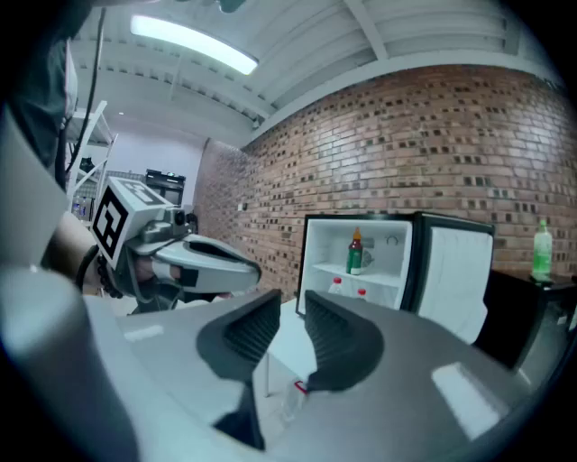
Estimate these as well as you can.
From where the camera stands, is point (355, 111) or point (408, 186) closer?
It's point (408, 186).
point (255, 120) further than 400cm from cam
Nope
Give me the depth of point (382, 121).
Roughly 66.8cm.
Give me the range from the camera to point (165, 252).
It's about 9.8cm away.
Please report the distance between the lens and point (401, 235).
The depth is 47.2cm.
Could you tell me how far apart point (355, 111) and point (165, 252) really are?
Around 130.2cm, point to point.
